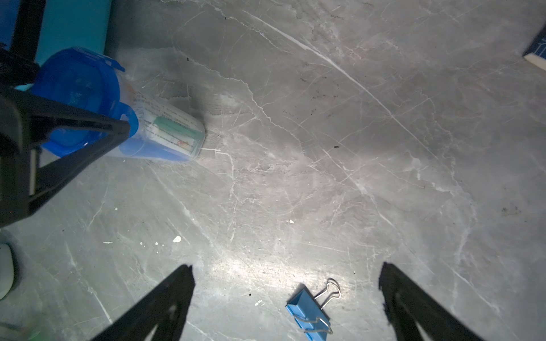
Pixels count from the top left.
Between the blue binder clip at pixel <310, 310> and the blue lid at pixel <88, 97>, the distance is 302 millimetres.
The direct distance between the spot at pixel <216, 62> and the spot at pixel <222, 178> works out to 172 millimetres.
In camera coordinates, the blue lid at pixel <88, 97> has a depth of 153 millimetres.
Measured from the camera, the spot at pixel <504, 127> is 233 millimetres away.
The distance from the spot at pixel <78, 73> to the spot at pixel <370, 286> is 360 millimetres.
